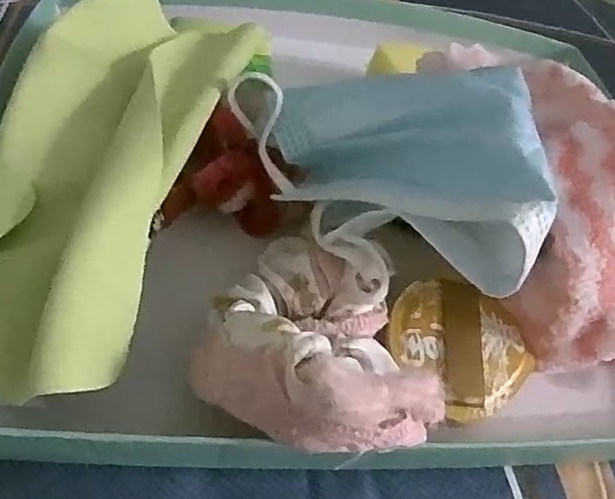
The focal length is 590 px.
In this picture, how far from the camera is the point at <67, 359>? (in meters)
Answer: 0.128 metres
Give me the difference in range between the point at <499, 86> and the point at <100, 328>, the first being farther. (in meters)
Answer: 0.037 metres
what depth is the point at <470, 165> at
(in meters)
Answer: 0.161 metres
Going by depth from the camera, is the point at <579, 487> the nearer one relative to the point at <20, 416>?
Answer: Nope
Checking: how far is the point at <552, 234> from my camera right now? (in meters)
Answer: 0.168 metres
